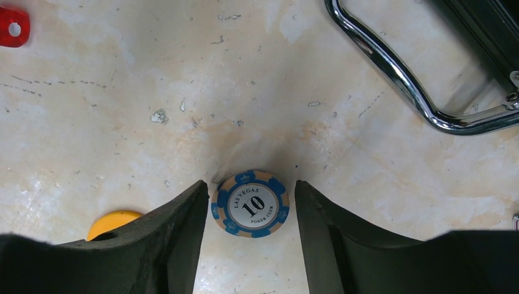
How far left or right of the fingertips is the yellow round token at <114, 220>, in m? For the yellow round token at <114, 220>: 0.08 meters left.
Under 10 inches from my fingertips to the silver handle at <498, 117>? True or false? true
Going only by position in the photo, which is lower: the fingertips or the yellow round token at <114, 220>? The yellow round token at <114, 220> is lower in the photo.
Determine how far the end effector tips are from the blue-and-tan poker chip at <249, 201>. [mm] Looks like 10 millimeters.
